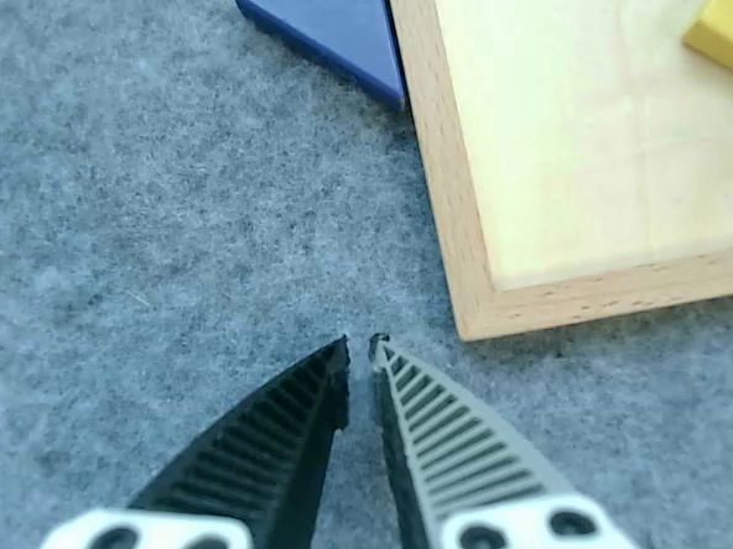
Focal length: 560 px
Query: what is distance of pixel (166, 435) to the camera
In m, please. Leave out the unit.
Result: 0.137
Query: Depth of pixel (339, 142) from the viewer? In m, please. Leave out the unit.
Result: 0.135
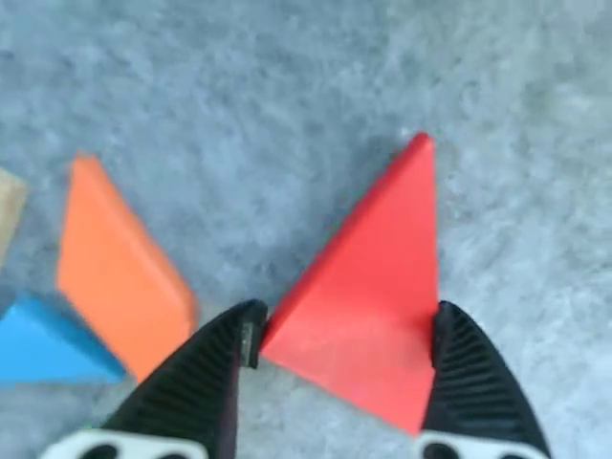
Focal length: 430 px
Query: what is distance of pixel (520, 251) to the camera
In m, please. Leave out the unit.
Result: 0.118
Query: Depth of pixel (190, 28) from the viewer? In m, please. Leave out the unit.
Result: 0.097
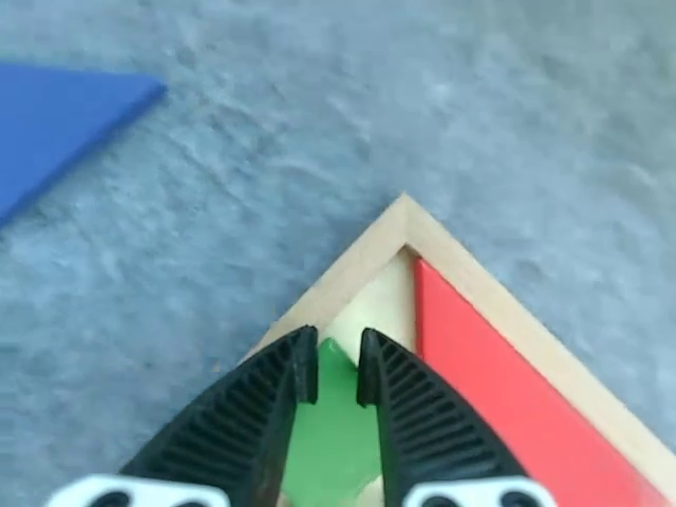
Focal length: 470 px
Query: what is distance of pixel (329, 334) to the camera
In m, please. Leave out the unit.
Result: 0.131
Query: Depth of pixel (130, 21) from the viewer? In m, please. Leave out the unit.
Result: 0.129
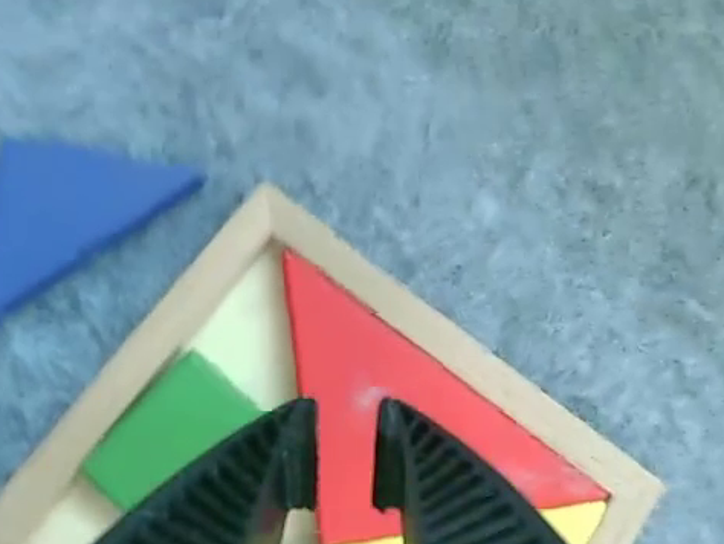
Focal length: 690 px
Query: what is distance of pixel (347, 419) to the camera
In m, please. Leave out the unit.
Result: 0.157
Query: Depth of pixel (408, 439) from the viewer? In m, please. Leave out the unit.
Result: 0.112
